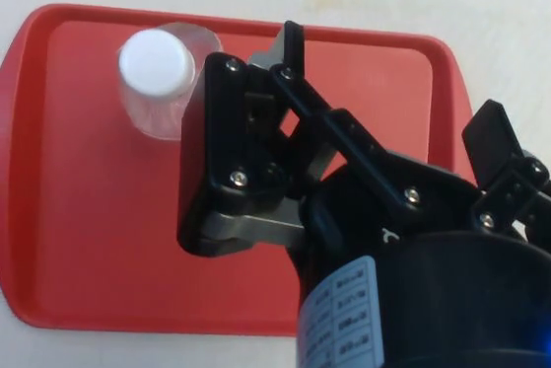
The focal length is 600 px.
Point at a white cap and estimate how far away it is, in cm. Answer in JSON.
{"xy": [156, 63], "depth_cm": 27.9}
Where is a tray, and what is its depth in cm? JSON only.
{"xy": [93, 258], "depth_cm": 49.8}
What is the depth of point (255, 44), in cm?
51.1
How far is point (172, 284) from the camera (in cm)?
50.3
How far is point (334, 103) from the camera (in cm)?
51.7
